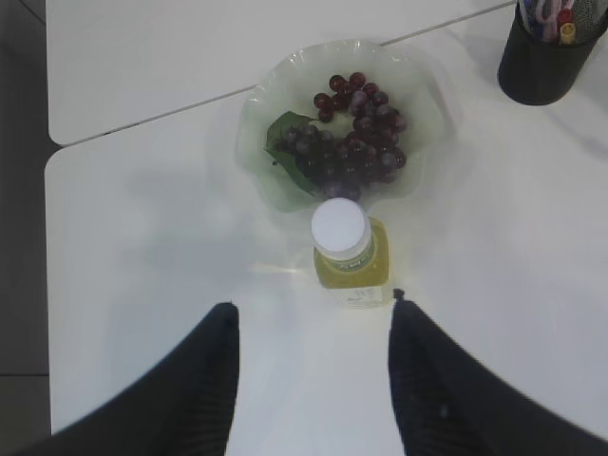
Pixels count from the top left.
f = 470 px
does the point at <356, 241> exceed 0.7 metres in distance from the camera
no
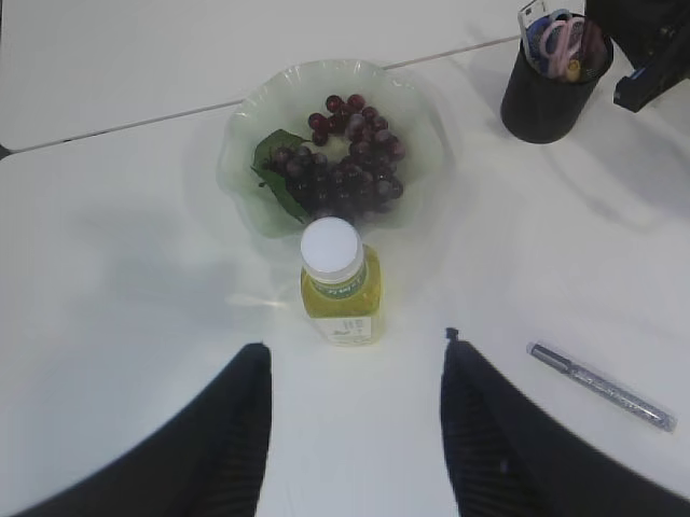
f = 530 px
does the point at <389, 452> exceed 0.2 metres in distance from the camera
yes
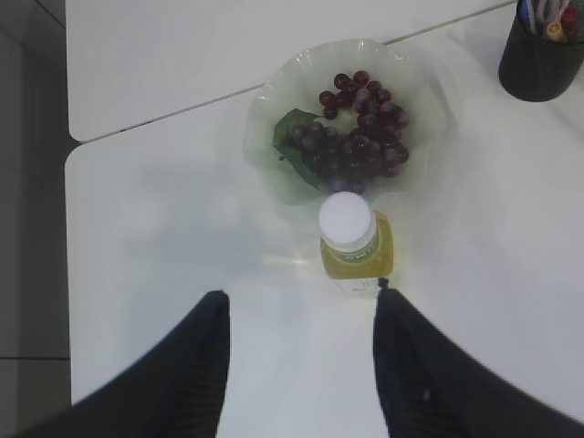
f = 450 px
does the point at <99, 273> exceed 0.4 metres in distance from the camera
yes
